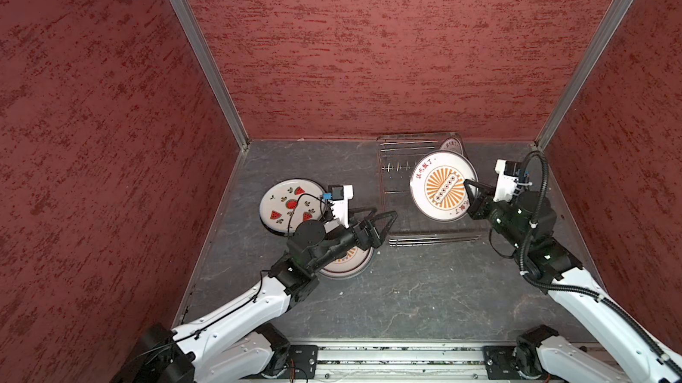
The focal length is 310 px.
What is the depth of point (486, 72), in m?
1.035
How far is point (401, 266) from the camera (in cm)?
91.7
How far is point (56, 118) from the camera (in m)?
0.541
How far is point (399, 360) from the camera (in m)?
0.766
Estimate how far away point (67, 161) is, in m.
0.563
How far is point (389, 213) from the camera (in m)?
0.674
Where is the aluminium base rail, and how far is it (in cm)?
(336, 363), 76.3 cm
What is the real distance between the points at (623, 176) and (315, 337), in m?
0.944
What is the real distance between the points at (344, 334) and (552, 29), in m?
1.052
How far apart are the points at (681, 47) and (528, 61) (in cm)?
37.6
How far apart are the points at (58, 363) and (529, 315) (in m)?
1.005
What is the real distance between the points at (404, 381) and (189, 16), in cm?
112.1
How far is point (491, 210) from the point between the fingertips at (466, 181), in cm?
11.5
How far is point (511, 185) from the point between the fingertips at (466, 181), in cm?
12.5
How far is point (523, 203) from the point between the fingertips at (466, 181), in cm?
20.2
